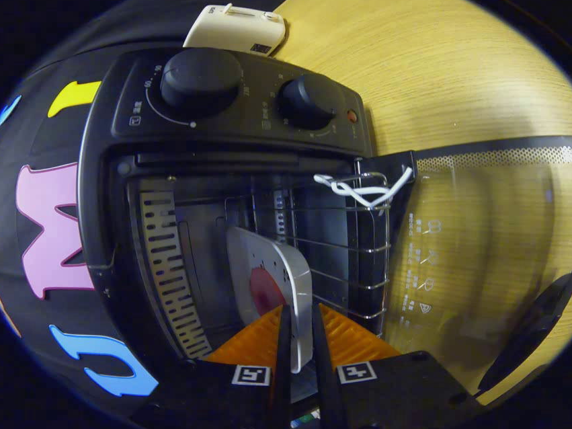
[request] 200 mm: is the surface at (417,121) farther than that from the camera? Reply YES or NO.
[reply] NO.
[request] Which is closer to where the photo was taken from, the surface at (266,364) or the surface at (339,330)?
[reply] The surface at (266,364).
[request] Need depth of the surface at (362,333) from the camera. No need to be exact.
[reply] Around 88 mm.
